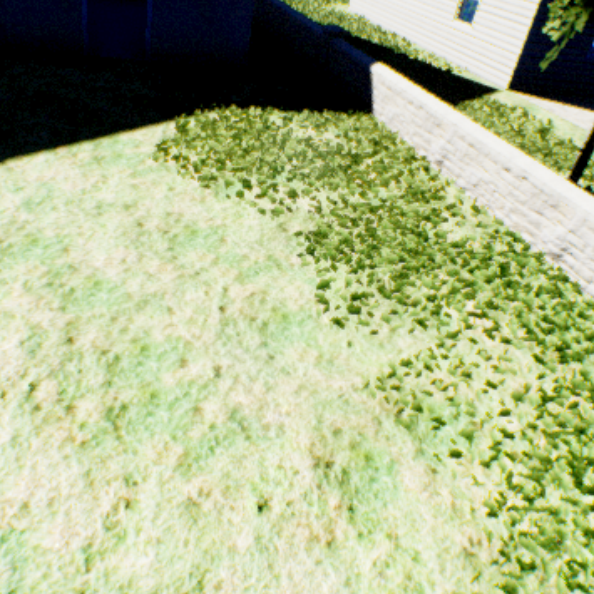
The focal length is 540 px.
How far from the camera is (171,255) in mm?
5065

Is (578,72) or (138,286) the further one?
(578,72)

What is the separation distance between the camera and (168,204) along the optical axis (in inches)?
229

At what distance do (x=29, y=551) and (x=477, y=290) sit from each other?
4.33 m

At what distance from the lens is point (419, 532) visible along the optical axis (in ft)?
10.8

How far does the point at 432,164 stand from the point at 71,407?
6401mm

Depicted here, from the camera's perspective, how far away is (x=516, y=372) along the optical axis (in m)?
4.53

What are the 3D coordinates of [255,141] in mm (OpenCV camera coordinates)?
(-616, -2282, 7618)

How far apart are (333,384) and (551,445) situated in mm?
1595

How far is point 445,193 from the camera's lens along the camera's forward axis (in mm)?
7335

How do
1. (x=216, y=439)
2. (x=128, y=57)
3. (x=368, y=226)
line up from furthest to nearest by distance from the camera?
(x=128, y=57) → (x=368, y=226) → (x=216, y=439)

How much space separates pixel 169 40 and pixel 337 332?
8.17 meters

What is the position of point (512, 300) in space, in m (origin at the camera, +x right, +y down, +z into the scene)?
(2.14, 0.01, 5.41)

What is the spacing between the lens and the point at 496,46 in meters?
13.5

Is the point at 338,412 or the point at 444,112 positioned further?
the point at 444,112

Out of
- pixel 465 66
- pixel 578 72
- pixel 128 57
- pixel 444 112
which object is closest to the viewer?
pixel 444 112

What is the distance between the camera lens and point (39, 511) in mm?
2960

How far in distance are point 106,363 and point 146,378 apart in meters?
0.32

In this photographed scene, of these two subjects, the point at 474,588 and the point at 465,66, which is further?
the point at 465,66

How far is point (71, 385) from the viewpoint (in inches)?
144

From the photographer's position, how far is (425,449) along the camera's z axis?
12.4 ft

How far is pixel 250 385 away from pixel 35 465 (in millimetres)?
1449

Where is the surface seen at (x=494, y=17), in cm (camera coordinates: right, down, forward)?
(510, -725, 1341)
